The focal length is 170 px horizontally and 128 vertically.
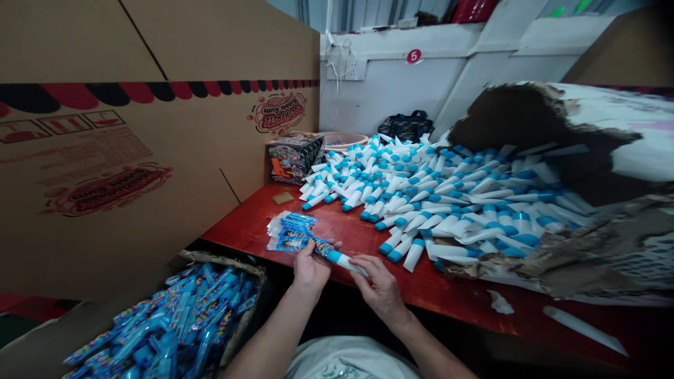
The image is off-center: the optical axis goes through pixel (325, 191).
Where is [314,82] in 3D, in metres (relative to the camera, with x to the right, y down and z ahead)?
(-0.050, -0.664, 0.767)

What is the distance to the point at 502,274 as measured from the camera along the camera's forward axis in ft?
0.90

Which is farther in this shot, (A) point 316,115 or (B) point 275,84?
(A) point 316,115

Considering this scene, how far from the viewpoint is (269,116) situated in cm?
55.8

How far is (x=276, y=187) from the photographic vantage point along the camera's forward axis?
661 millimetres

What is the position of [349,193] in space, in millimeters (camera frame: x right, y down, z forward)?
(84, 13, 580)

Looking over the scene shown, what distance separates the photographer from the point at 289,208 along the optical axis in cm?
55.5

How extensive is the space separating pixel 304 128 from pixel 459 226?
2.569ft

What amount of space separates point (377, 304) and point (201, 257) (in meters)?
0.50

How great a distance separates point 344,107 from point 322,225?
0.76 m

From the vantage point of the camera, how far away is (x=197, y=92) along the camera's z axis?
33.4cm

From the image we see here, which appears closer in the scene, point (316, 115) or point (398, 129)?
point (398, 129)

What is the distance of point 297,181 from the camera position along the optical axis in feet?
2.18

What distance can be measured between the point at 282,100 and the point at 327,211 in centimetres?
54.8

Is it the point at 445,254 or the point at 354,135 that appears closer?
the point at 445,254

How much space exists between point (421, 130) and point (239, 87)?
0.73m

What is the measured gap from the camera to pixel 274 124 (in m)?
0.60

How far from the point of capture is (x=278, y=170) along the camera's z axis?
0.65m

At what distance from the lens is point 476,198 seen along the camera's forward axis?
0.48 m

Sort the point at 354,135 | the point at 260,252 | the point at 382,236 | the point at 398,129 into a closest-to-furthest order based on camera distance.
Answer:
the point at 260,252 → the point at 382,236 → the point at 398,129 → the point at 354,135

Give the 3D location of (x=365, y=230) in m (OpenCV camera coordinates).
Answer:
(0.118, 0.153, 0.487)

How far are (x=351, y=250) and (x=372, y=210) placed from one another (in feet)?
0.57

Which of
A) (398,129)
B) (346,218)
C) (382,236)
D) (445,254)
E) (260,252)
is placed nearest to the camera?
(445,254)
